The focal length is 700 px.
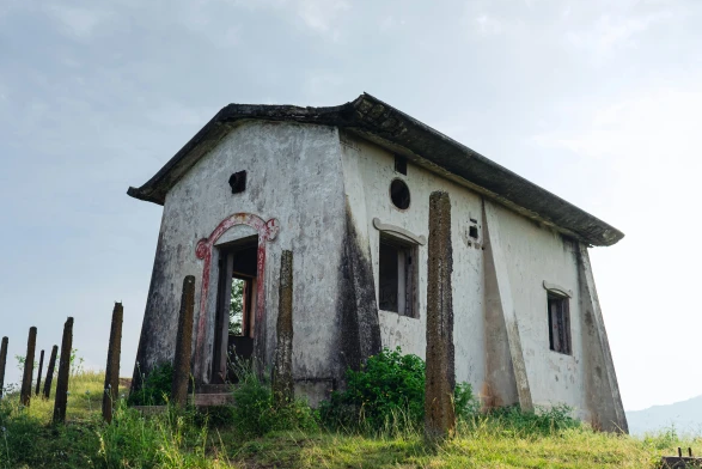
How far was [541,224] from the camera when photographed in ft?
48.8

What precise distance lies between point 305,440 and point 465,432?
174cm

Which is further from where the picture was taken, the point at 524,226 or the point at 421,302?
the point at 524,226

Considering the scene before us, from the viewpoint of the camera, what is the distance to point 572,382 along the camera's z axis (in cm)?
1465

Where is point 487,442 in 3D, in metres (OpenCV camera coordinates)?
(1.39, 2.13, 7.25)

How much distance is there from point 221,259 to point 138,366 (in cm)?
252

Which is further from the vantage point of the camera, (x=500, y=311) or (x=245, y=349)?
(x=245, y=349)

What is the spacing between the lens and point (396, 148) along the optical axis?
37.4 ft

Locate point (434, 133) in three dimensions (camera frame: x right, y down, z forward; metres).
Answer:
(1.29, -1.56, 11.03)

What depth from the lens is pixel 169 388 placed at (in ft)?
36.5

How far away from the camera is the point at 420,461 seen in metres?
6.39

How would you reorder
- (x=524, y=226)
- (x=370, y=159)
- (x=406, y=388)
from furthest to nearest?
(x=524, y=226) > (x=370, y=159) > (x=406, y=388)

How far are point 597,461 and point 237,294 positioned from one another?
14.1 meters

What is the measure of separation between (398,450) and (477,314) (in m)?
5.93

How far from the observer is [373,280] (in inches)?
407

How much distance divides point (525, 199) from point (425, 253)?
311 centimetres

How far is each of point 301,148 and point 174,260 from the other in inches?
135

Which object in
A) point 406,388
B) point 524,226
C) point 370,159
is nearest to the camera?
point 406,388

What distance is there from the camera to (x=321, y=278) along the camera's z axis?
10.2 meters

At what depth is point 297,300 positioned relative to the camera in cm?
1040

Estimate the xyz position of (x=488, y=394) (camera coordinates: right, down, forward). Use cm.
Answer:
(237, 276, 1225)

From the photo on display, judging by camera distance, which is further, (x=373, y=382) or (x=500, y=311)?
(x=500, y=311)

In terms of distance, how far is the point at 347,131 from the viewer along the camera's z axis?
10.8 metres
